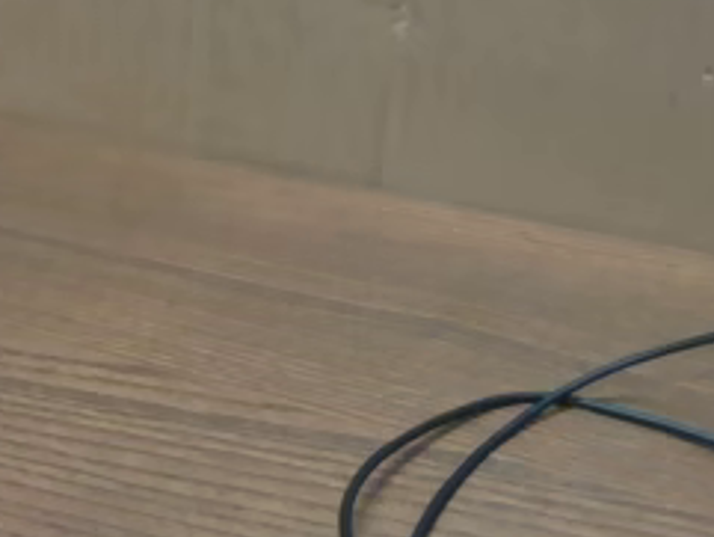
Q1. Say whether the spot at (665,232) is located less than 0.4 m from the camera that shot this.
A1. no

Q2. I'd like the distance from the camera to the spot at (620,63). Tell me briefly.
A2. Approximately 0.587 m.

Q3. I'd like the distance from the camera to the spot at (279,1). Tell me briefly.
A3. Maybe 0.637 m.

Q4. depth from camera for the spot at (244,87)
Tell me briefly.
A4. 0.670 m, roughly.

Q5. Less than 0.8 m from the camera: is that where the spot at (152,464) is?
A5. yes

